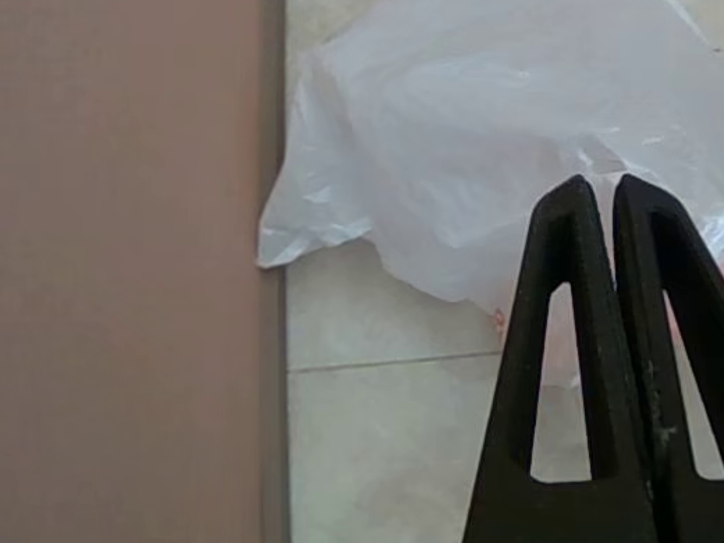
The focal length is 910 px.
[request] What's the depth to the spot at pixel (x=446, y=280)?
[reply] 21.6 inches from the camera.
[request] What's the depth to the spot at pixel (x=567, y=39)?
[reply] 23.4 inches from the camera.
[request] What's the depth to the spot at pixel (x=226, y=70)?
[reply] 25.4 inches from the camera.
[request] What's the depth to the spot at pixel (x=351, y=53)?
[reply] 22.8 inches from the camera.
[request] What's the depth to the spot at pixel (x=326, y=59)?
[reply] 22.4 inches from the camera.
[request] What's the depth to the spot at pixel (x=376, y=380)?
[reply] 26.5 inches from the camera.
